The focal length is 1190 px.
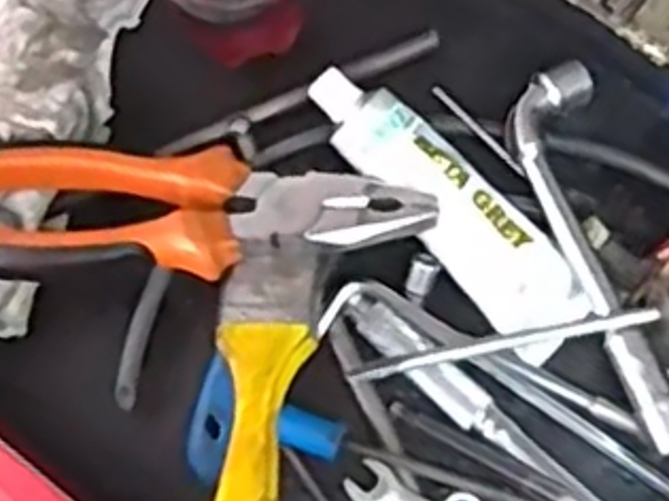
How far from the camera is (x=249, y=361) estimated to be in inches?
16.49

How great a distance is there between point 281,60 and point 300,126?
0.032m

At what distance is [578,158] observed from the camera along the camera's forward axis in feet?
1.574

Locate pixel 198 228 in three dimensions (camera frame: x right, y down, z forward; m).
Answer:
(-0.049, -0.008, 0.432)

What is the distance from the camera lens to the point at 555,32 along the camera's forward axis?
491mm

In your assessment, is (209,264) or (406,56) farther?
(406,56)

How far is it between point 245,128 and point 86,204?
0.232 ft

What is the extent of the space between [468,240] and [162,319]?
12.2cm

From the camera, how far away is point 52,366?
46.5 cm

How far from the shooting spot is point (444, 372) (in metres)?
0.445

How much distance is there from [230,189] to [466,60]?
0.122 m

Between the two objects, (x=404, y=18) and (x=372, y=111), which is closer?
(x=372, y=111)

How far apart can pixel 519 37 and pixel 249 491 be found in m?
0.224

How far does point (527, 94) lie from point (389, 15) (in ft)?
0.240

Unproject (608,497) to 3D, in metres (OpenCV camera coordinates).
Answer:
(0.102, 0.092, 0.442)

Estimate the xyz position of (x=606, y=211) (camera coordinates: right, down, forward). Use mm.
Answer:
(109, -16, 470)

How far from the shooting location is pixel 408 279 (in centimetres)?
45.2

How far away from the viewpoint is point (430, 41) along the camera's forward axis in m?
0.495

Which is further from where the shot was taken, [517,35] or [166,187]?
[517,35]

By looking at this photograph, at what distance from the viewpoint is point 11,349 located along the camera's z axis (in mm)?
463

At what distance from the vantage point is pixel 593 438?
17.48 inches
